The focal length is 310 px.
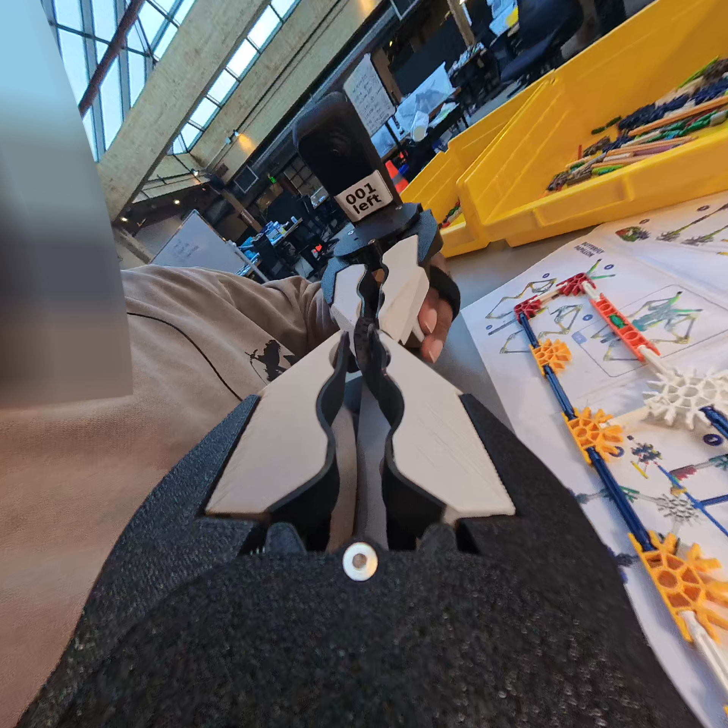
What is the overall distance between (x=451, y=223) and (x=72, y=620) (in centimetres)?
66.9

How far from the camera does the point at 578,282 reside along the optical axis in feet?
0.872

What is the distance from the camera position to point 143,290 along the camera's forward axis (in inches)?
12.37

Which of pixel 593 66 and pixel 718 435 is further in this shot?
pixel 593 66

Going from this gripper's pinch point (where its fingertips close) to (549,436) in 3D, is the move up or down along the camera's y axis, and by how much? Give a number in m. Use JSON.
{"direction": "down", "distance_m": 0.062}

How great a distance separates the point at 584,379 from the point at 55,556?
328 mm

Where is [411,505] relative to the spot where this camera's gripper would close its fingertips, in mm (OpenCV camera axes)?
(11, 47, -82)

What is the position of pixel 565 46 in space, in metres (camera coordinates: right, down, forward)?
(2.129, -3.355, 3.227)

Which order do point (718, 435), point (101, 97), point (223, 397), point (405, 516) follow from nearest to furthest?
point (405, 516), point (718, 435), point (223, 397), point (101, 97)

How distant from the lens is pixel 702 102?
32.3cm

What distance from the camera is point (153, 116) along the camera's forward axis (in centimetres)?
424.3

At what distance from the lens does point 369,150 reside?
210 millimetres

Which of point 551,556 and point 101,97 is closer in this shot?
point 551,556

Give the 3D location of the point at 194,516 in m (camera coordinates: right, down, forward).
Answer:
(-0.034, 0.031, 0.062)

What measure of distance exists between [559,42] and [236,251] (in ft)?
10.508

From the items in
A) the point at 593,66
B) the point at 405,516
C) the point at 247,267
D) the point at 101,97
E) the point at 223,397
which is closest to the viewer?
the point at 405,516

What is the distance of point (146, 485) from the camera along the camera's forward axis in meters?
0.197

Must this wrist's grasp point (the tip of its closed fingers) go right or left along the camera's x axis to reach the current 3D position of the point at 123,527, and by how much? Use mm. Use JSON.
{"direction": "left", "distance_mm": 140}

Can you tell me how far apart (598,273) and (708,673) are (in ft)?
0.848

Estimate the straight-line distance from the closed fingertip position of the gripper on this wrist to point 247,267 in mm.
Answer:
3192

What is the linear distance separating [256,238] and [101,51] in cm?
381.7

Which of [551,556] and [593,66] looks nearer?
[551,556]

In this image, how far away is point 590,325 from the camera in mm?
237

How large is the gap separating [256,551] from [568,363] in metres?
0.244

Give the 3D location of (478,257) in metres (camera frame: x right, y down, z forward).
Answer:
(0.163, -0.151, 0.435)

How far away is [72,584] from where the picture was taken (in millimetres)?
154

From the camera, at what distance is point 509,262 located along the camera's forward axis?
0.374 m
